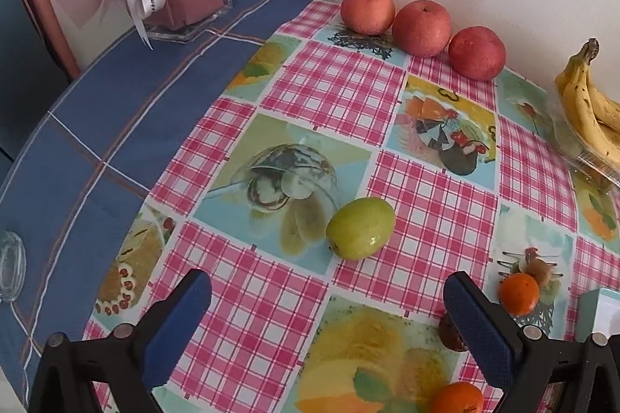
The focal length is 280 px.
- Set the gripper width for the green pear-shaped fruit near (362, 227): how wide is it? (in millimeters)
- 48mm
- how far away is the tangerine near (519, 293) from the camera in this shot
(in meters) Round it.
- 0.17m
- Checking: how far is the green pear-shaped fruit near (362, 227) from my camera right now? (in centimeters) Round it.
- 18cm
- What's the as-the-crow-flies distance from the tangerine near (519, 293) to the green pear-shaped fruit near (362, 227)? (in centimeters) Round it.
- 14cm
